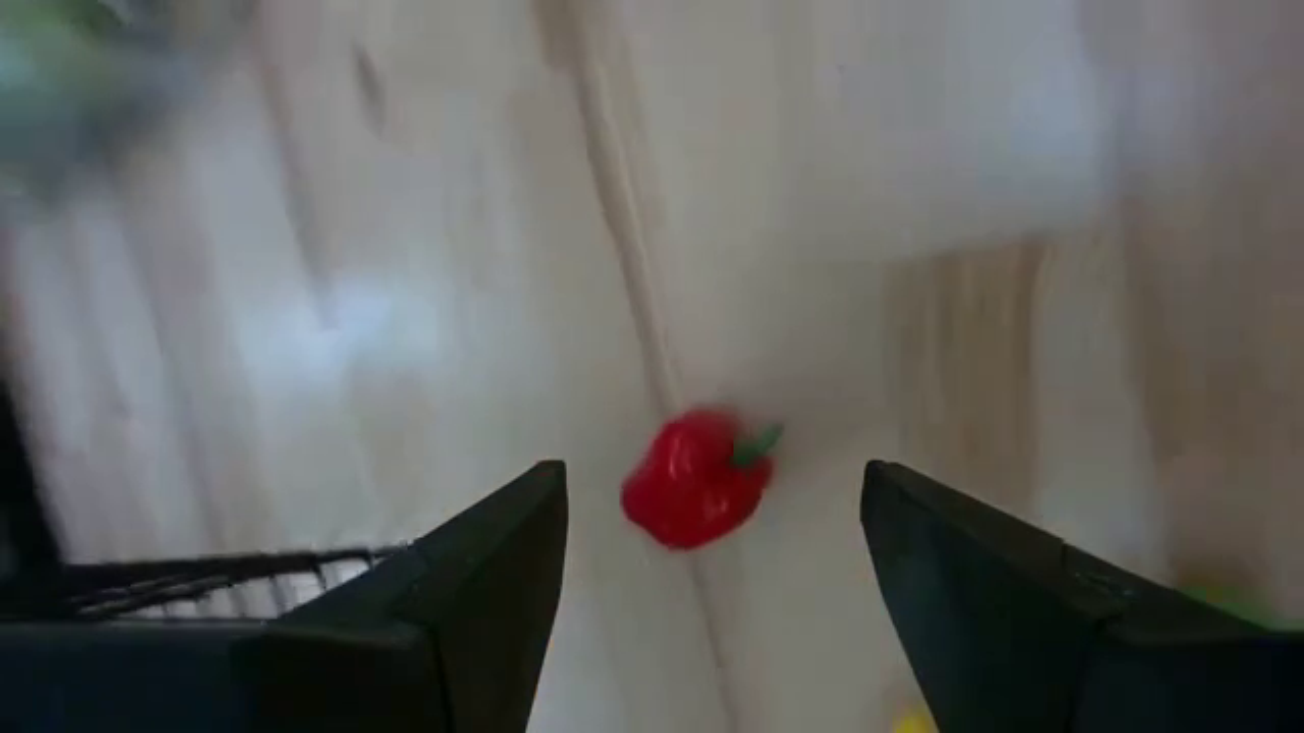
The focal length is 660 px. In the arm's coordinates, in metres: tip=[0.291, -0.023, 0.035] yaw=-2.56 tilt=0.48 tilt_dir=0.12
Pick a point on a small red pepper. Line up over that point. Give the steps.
Small red pepper: pixel (695, 487)
Going straight down, the gripper lands at: (790, 428)
Error right in the image ≈ -0.015 m
Error up in the image ≈ -0.010 m
Image right, in the arm's axes = (cos(yaw), sin(yaw)) = (cos(-2.56), sin(-2.56)) = (-0.836, -0.549)
Image up, in the arm's axes = (-sin(yaw), cos(yaw)) = (0.549, -0.836)
Move = error right * image right + error up * image up = -0.015 * (-0.836, -0.549) + (-0.010) * (0.549, -0.836) = (0.007, 0.017) m
New position = tip + move = (0.291, -0.023) + (0.007, 0.017) = (0.298, -0.006) m
Distance to move = sqrt(0.007^2 + 0.017^2) = 0.018 m
Lined up to begin with (within 0.02 m)? 0.018 < 0.02, so yes
